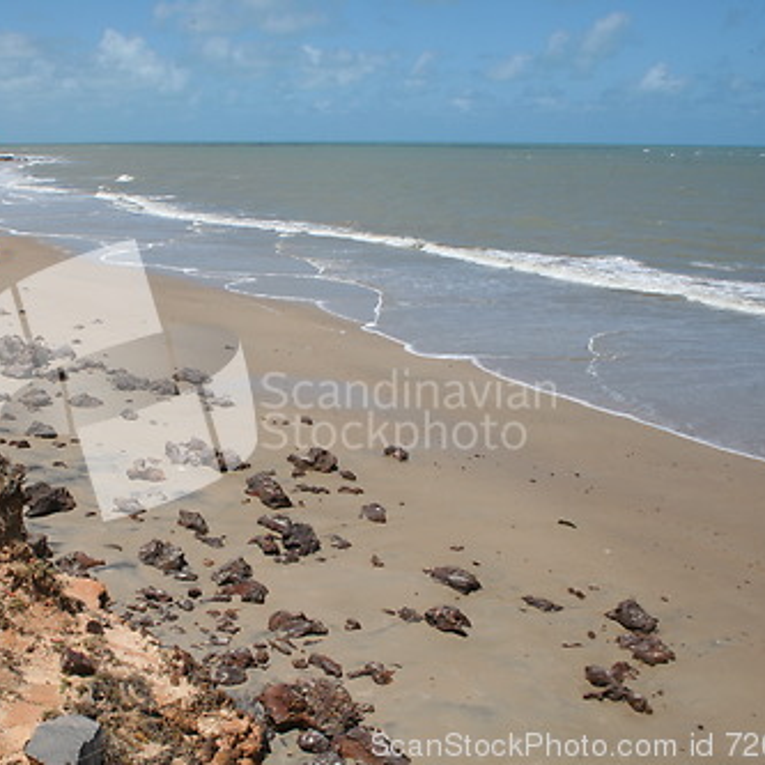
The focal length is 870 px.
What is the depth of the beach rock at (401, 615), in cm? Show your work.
Edge pixels: (386, 608), (421, 622)
Real span ≈ 37.7 cm
Span in pixels = √((421 - 386)² + (622 - 608)²) = 38 px
Depth = focal length · real span / span in pixels = 870 · 37.7 / 38 = 863.1 cm
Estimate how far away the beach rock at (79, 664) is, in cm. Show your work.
Edge pixels: (61, 663), (95, 663)
Real span ≈ 21.2 cm
Span in pixels = 95 - 61 = 34 px
Depth = focal length · real span / span in pixels = 870 · 21.2 / 34 = 542.5 cm
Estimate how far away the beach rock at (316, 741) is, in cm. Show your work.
Edge pixels: (296, 742), (330, 742)
Real span ≈ 26.4 cm
Span in pixels = 330 - 296 = 34 px
Depth = focal length · real span / span in pixels = 870 · 26.4 / 34 = 675.5 cm
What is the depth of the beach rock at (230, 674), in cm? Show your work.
Edge pixels: (209, 674), (248, 675)
Real span ≈ 33.4 cm
Span in pixels = √((248 - 209)² + (675 - 674)²) = 39 px
Depth = focal length · real span / span in pixels = 870 · 33.4 / 39 = 745.1 cm
